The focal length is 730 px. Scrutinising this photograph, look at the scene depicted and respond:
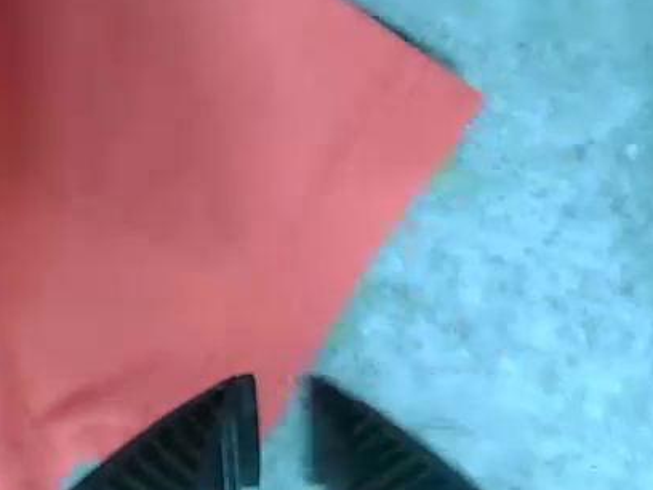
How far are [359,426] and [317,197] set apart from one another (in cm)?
5.4

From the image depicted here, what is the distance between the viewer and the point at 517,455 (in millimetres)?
184

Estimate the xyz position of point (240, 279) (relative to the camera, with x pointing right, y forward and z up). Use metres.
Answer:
(-0.019, 0.160, -0.008)

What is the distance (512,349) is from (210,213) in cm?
7.3

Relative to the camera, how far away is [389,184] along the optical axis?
0.490 feet

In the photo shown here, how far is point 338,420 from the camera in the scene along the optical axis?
117 mm

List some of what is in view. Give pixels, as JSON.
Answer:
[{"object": "red shirt", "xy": [29, 159]}]

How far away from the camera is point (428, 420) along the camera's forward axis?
0.17 meters

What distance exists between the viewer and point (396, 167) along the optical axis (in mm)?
148

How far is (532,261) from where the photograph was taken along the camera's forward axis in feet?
0.50

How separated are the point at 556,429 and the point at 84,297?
11.7 centimetres

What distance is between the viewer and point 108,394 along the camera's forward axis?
169mm

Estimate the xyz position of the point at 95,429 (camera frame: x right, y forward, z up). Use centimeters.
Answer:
(-5.4, 16.6, -4.3)

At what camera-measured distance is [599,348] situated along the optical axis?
16.6 cm
